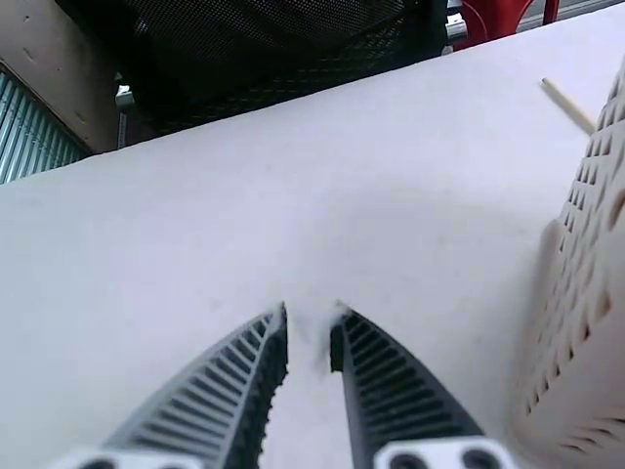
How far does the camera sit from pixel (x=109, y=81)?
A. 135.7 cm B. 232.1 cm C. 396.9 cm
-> A
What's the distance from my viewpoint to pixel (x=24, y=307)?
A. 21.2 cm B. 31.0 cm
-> B
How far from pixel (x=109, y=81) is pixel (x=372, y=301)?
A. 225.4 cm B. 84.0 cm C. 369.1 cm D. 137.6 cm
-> D
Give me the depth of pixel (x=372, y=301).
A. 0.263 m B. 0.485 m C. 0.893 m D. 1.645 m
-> A
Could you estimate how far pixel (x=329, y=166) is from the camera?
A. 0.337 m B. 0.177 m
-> A
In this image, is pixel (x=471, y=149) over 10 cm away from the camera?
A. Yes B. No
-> A
